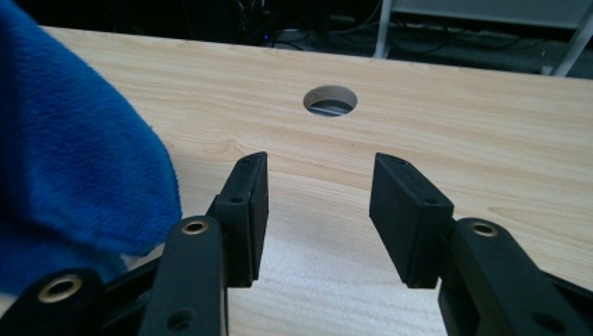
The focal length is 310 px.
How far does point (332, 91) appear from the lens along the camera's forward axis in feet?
0.955

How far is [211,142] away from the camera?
0.255 m

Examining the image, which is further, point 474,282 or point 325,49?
point 325,49

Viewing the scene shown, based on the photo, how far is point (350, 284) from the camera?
16.6cm

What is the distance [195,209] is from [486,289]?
18.6 centimetres

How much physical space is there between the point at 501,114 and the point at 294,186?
0.606 feet

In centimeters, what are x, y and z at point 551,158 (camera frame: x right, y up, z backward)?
(18.2, 0.6, -21.5)

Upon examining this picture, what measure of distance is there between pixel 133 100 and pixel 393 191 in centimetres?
30.2

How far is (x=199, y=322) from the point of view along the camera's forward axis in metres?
0.046

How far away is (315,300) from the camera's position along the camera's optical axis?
0.162 meters

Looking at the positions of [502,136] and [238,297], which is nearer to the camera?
[238,297]

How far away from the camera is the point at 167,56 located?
0.367 m

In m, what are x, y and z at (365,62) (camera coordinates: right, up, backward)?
(0.074, 0.112, -0.323)

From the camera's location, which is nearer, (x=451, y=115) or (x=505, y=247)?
(x=505, y=247)

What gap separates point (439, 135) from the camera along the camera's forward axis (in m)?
0.240

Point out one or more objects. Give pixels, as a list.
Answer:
- cloth [70,154]

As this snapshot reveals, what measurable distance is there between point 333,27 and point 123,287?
197.3cm

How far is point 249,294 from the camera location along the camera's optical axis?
16.7cm
